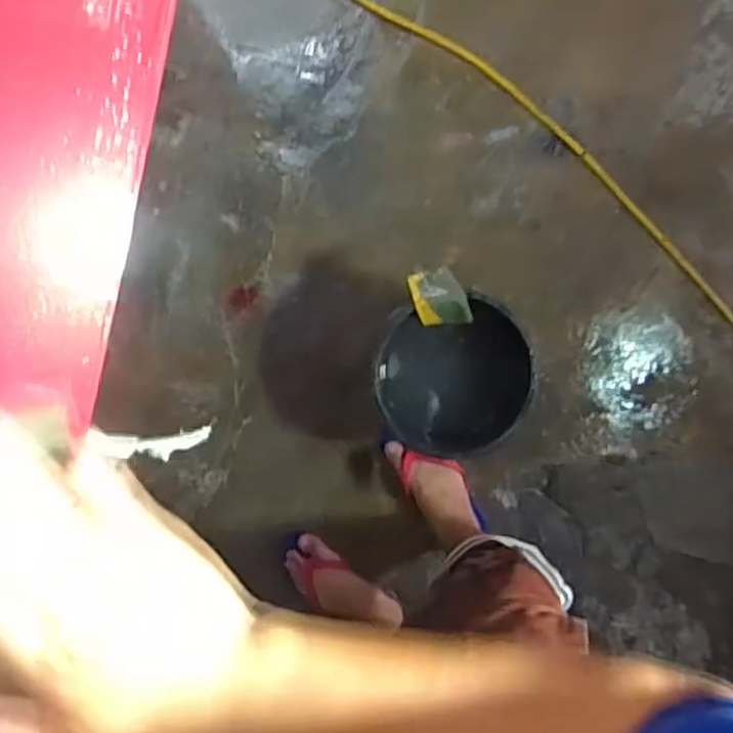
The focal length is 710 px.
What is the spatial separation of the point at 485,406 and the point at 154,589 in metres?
0.907

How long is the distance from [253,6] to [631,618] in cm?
135.9

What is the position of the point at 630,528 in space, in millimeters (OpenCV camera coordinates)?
(485, 298, 1311)

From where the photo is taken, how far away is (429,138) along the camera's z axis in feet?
4.289

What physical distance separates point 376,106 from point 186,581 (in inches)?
45.43

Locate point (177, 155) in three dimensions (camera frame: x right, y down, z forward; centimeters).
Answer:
(-35.7, -40.0, 134.9)

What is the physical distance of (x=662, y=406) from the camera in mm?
1352

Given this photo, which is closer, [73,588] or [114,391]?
[73,588]

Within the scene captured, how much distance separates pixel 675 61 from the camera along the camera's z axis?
1.276 meters

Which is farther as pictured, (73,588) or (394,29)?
(394,29)

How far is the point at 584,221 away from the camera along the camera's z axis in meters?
1.296

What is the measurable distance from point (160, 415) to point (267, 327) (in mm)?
284

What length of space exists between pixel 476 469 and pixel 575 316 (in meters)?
0.347

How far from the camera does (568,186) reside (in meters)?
1.288

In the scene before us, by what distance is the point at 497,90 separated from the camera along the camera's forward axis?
1280mm

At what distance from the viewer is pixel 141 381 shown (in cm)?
142.3

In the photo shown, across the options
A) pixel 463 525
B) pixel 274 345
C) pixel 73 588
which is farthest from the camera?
pixel 274 345

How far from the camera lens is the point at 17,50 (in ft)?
0.883

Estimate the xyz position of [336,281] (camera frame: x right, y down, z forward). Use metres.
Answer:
(-0.058, -0.164, 1.367)

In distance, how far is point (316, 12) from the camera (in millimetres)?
1321

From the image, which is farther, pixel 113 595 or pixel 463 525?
pixel 463 525

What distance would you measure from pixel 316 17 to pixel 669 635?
135.3 centimetres

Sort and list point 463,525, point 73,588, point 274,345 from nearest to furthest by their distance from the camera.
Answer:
point 73,588 < point 463,525 < point 274,345
